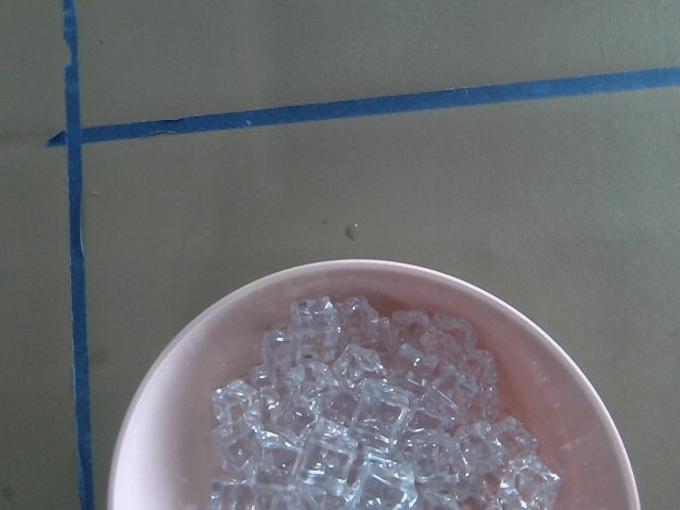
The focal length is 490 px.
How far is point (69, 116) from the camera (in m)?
0.311
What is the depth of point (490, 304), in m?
0.194
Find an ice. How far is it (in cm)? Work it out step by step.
Location: (227, 494)
Opposite edges: (210, 495), (253, 495)
Size in pixels = 253 - 210 = 43 px
True size: about 2.2 cm
Depth = focal length * true size / size in pixels = 490 * 2.2 / 43 = 25.1 cm
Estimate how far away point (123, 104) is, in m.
0.307
